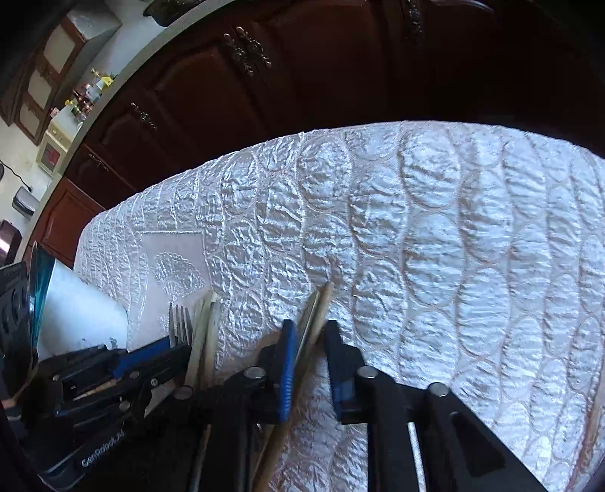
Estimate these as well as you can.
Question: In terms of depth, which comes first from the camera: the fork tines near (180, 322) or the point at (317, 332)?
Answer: point at (317, 332)

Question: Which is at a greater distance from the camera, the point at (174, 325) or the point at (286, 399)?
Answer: point at (174, 325)

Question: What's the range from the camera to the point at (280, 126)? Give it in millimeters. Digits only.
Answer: 611

